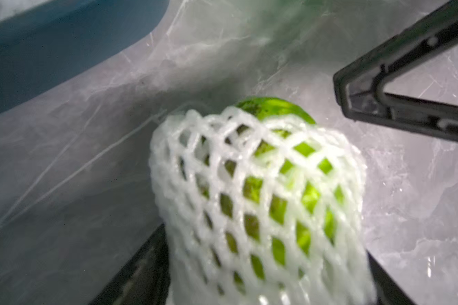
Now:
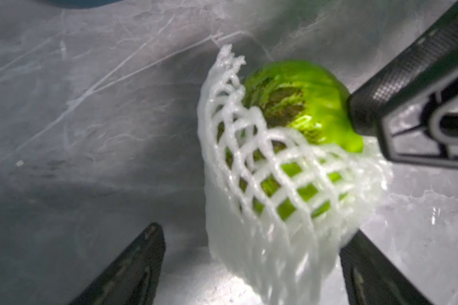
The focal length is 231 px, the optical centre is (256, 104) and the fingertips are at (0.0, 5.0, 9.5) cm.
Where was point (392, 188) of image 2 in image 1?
[381, 248]
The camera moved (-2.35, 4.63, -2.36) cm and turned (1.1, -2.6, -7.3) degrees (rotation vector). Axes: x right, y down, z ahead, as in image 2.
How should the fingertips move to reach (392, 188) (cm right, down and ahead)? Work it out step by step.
Same point in image 1: (381, 248)
Lens distortion: small
Corrected for the turn = (381, 248) rotated by (-1.1, 2.6, 7.3) degrees = (376, 274)
Disparity in y = 274 − 188 = 86 px
Pixels from centre = 274 − 104 = 170 px
Depth = (focal length × move down − pixels from centre × move ahead) / disparity = (231 × 4.63 − 170 × (-2.36)) / 86 = (1069.53 − (-401.2)) / 86 = 1470.73 / 86 = 17.1 cm
Right of the camera ≈ 10.1 cm
Down from the camera ≈ 5.9 cm
Offset = (right, down, depth) − fingertips = (10.1, 5.9, 17.1) − (0.0, 5.0, 9.5) = (10.1, 0.9, 7.6) cm
Between the fingers? no
